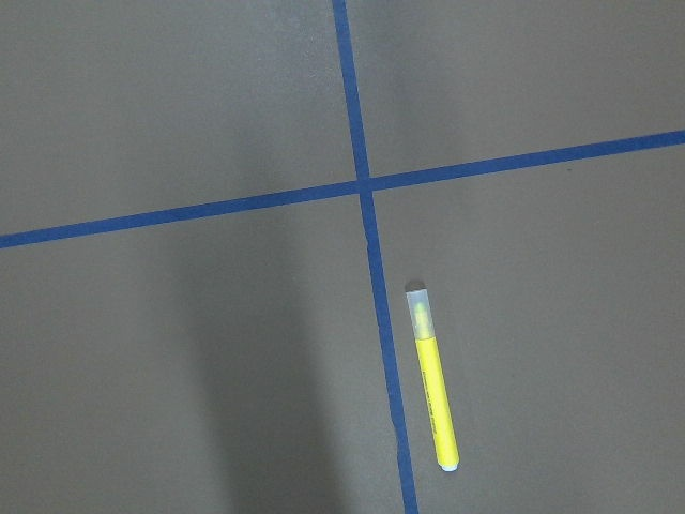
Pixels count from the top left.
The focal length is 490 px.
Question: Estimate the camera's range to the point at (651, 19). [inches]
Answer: 14.4

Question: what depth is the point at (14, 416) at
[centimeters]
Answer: 39.2

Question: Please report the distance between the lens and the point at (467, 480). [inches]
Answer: 14.7

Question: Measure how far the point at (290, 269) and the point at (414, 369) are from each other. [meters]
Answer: 0.122

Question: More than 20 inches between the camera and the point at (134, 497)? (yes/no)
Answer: No.

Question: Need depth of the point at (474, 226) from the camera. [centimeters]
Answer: 37.2

